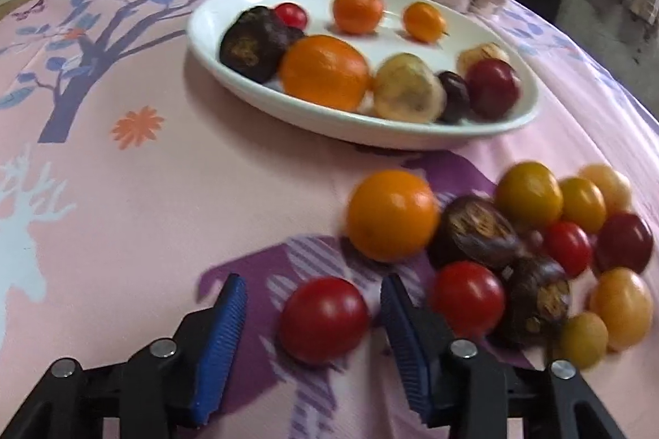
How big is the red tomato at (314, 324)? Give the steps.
Real size ≈ 3.1 cm
Endpoints: (280, 344), (363, 297)
Size in pixels = sqrt((363 - 280)^2 + (344 - 297)^2) = 95 px
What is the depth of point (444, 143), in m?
0.16
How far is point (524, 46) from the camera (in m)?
0.34
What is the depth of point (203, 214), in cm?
14.9
